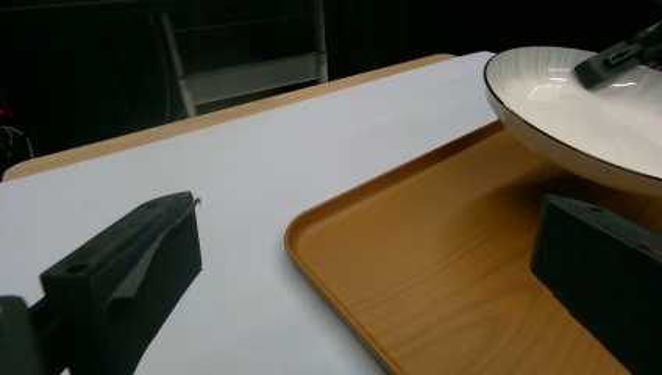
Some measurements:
Depth to the plate located at (578,117), please. 0.273 meters
What is the distance between the plate located at (578,117) and the tray located at (437,258), measured point to point? 0.169 meters
Quick one: depth of the tray located at (437,258)? 0.238 meters
